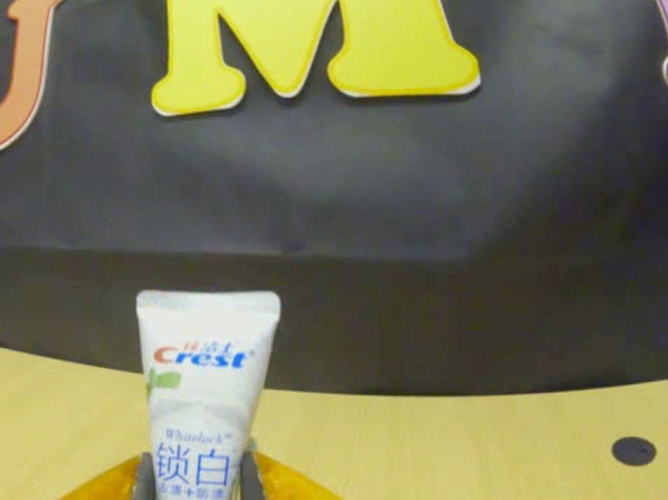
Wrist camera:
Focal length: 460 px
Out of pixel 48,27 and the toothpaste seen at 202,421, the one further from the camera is pixel 48,27.
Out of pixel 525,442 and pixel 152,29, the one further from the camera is pixel 152,29.
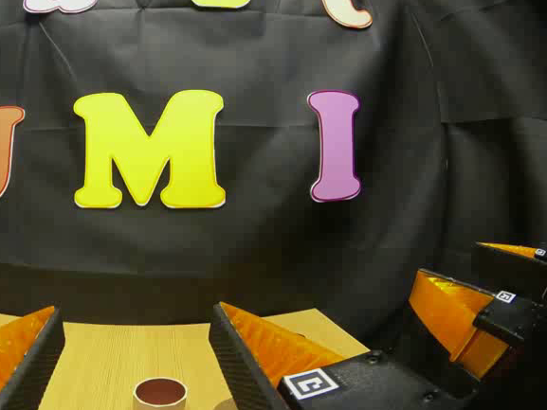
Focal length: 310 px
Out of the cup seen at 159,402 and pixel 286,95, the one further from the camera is pixel 286,95.
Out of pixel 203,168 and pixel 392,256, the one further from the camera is pixel 392,256.
